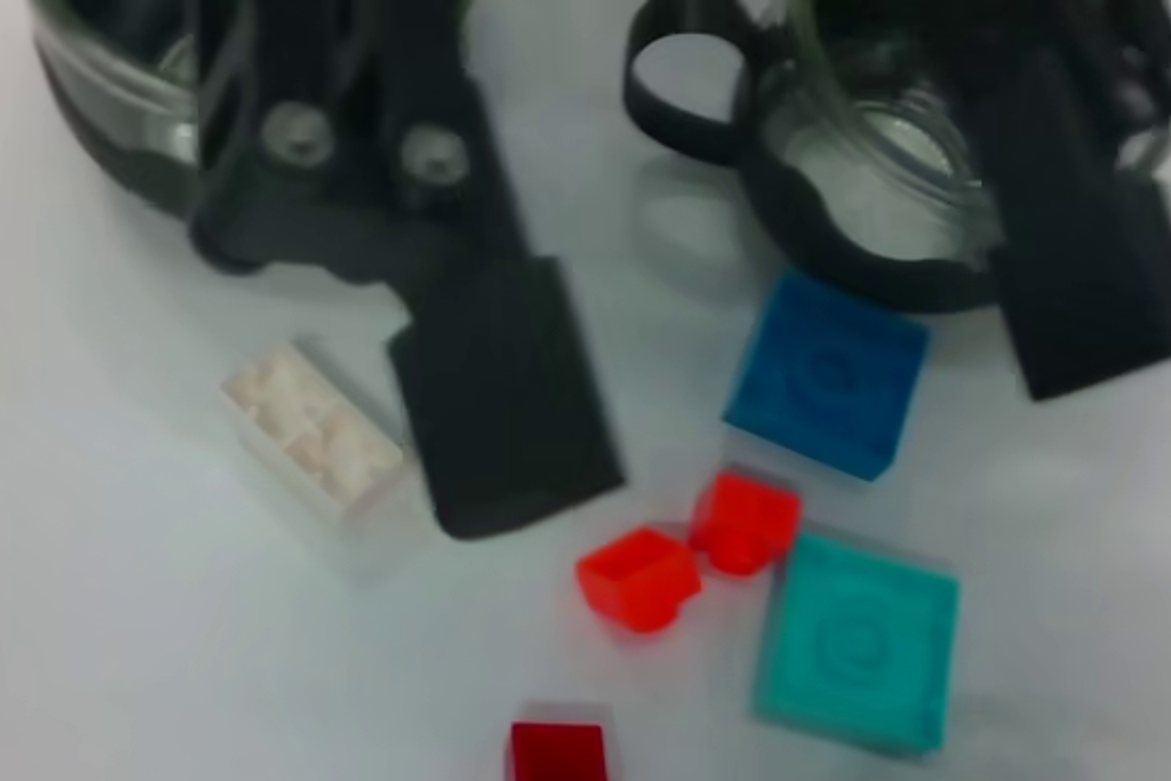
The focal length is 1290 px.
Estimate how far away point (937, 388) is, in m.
0.258
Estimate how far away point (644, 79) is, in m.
0.272
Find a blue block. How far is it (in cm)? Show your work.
Position in the image: (833, 362)
Edge pixels: (752, 344), (908, 408)
Span in pixels = sqrt((908 - 752)**2 + (408 - 344)**2) = 169 px
Actual span ~ 3.2 cm
Distance from the camera = focal length * actual span / span in pixels = 1290 * 3.2 / 169 = 24.4 cm
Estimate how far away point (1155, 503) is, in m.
0.257
